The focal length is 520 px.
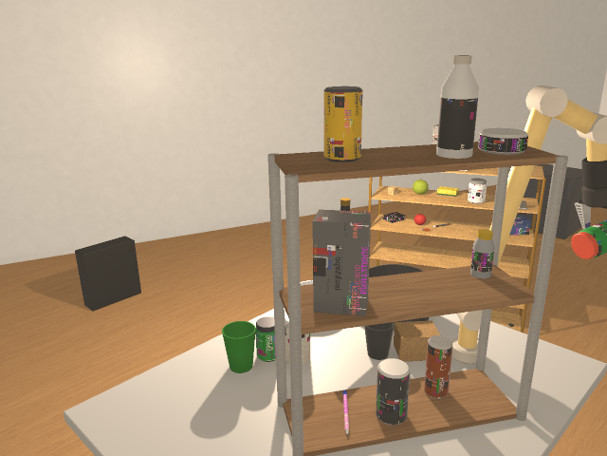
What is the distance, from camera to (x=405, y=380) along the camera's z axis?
104.1 centimetres

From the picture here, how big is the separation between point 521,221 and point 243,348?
1.823 m

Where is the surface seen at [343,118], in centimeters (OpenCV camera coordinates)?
(6.7, -18.3, 86.9)

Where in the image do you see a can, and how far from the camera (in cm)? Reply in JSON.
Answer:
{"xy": [503, 141], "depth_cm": 92.5}

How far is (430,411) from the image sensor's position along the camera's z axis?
1.113m

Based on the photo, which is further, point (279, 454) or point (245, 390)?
point (245, 390)

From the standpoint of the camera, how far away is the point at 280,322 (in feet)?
3.536

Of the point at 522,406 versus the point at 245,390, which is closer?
the point at 522,406

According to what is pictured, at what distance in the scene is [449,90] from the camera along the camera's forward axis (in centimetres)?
88.4

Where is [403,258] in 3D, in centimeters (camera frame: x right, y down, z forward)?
(52.7, 16.2, 273.9)

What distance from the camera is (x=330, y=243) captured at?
0.913 m

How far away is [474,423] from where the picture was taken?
1.085 meters

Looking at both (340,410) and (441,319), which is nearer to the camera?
(340,410)

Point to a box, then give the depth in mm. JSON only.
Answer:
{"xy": [413, 339], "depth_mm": 1284}

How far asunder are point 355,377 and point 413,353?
0.164 m

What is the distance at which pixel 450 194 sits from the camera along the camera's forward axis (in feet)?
8.721

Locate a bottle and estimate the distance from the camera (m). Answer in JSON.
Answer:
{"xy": [483, 255], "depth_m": 1.071}

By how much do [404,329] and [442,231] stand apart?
4.666ft

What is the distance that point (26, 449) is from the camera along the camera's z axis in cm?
195.5

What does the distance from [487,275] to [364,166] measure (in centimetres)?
41.1
